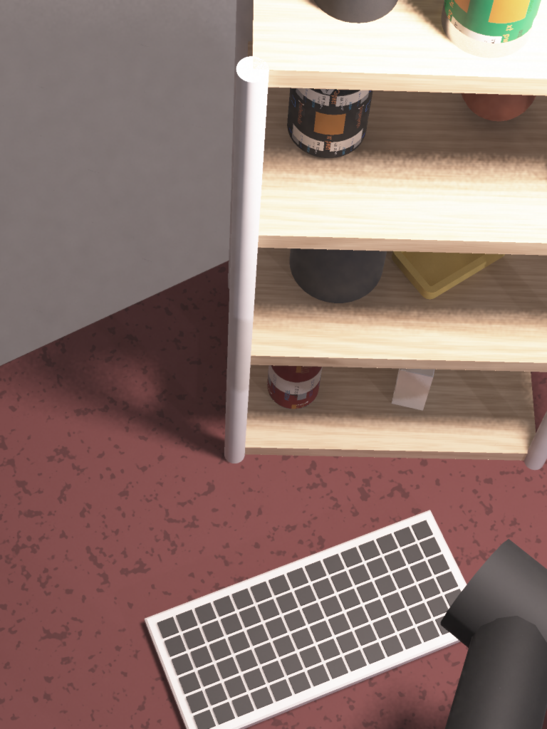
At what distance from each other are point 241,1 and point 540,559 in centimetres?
62.9

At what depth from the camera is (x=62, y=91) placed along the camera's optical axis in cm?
259.2

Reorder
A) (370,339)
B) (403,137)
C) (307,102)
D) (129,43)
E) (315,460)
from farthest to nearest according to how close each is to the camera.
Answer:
1. (129,43)
2. (315,460)
3. (370,339)
4. (403,137)
5. (307,102)

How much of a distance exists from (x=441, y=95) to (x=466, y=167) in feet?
0.236

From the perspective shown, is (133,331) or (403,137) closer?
(403,137)

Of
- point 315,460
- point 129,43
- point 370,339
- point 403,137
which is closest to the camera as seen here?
point 403,137

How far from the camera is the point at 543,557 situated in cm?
145.1

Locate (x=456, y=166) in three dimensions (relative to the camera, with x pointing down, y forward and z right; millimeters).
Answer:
(-156, 1157, 145)

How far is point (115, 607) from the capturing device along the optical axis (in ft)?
4.621

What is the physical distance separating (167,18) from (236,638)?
1.579 metres

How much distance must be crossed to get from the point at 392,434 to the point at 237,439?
16.4 cm

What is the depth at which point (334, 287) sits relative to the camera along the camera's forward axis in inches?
51.19

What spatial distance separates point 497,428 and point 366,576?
0.693 feet

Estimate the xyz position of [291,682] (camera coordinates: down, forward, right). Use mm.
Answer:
(296, 1365, 17)

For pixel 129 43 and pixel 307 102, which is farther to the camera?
pixel 129 43

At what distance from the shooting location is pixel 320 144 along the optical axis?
1.133 m

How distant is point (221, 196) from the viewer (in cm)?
250.5

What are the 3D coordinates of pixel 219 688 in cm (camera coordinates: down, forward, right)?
(30.1, 136.0, -5.0)

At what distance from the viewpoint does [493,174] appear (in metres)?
1.155

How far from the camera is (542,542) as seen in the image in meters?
1.458

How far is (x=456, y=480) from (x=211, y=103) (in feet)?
4.217

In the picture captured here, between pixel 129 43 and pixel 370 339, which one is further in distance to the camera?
pixel 129 43

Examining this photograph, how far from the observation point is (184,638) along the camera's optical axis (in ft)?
4.533
